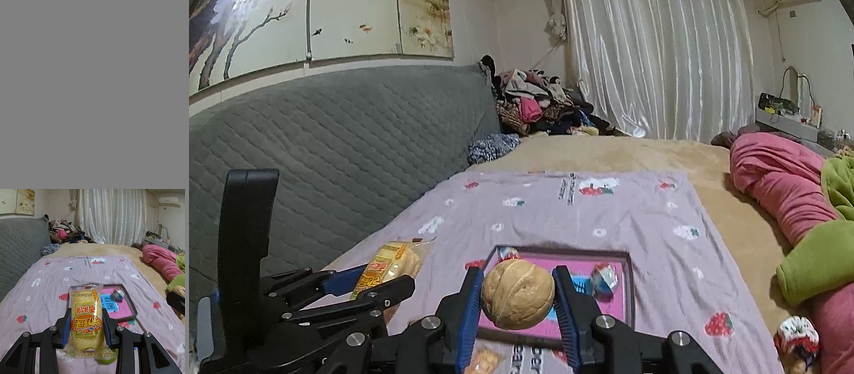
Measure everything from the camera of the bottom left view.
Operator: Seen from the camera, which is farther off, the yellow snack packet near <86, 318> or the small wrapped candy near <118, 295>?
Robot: the small wrapped candy
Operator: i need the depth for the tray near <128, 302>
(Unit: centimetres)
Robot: 44.9 centimetres
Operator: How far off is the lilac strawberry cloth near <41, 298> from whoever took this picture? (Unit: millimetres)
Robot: 448 millimetres
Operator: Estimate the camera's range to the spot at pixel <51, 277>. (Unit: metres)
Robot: 0.603 metres
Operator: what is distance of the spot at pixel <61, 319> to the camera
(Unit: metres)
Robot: 0.091 metres
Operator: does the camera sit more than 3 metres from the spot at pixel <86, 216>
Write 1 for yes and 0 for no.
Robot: 0
